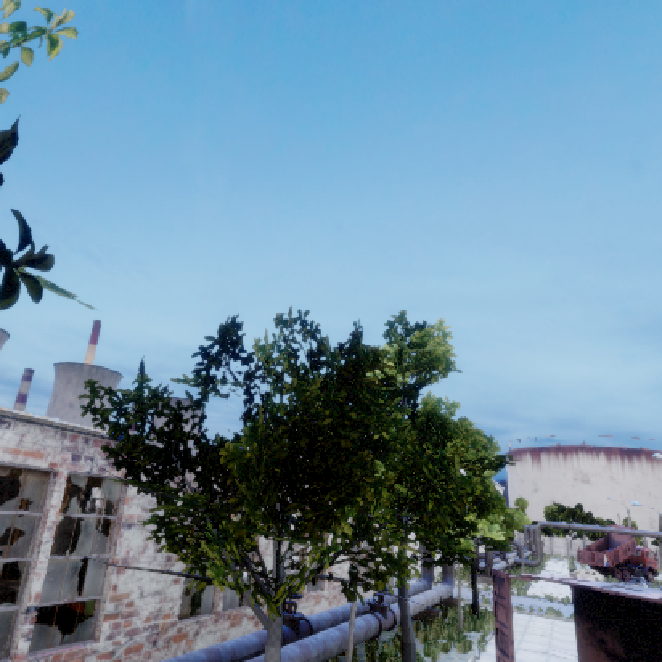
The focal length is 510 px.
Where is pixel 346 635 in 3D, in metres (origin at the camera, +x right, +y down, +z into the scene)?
(0.27, 7.71, 13.50)

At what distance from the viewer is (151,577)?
38.0 feet

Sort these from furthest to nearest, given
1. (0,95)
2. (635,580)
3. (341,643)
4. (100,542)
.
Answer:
1. (635,580)
2. (100,542)
3. (341,643)
4. (0,95)

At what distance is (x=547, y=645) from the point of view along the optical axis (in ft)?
72.1

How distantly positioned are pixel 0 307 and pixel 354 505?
416 cm

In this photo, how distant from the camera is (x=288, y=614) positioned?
520 inches

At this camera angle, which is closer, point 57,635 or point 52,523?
point 52,523

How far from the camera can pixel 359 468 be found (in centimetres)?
619

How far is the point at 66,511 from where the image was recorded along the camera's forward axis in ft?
42.3

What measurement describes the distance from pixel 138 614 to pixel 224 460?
6700mm

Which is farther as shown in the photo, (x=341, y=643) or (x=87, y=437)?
(x=341, y=643)

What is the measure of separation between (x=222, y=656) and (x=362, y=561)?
4.92 meters

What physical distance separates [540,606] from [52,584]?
2955cm

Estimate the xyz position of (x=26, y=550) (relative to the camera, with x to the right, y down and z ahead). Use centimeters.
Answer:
(-1339, 959, 2130)

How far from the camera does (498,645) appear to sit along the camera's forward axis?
13.2 metres

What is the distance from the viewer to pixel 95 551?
906 inches

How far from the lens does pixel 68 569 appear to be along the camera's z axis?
19.3 m

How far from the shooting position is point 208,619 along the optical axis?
531 inches

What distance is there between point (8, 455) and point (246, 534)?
15.6 ft

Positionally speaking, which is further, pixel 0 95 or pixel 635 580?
pixel 635 580

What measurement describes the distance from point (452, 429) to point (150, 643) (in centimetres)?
891

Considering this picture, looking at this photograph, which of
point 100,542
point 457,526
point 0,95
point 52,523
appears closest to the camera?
point 0,95

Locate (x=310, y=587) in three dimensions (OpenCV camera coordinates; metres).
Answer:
(-1.02, 10.72, 22.04)
